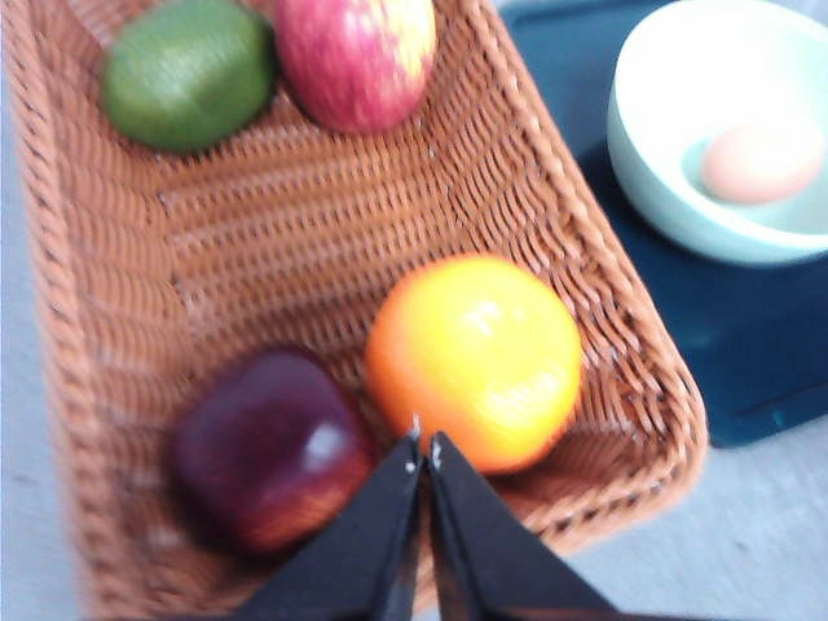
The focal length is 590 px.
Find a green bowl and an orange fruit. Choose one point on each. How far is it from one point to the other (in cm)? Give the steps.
Green bowl: pixel (725, 130), depth ≈ 32.2 cm
Orange fruit: pixel (472, 360), depth ≈ 19.0 cm
Offset across the image ≈ 18.6 cm
Depth offset = 32.2 − 19.0 = 13.2 cm
Distance = √(offset across the image² + depth offset²) = √(18.6² + 13.2²) = 22.8 cm
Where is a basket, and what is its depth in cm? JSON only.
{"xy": [311, 258], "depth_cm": 26.5}
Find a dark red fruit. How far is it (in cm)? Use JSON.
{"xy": [268, 446], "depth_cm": 17.2}
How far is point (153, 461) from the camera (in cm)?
19.3
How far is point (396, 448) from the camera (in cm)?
11.7
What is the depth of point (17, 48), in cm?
22.7
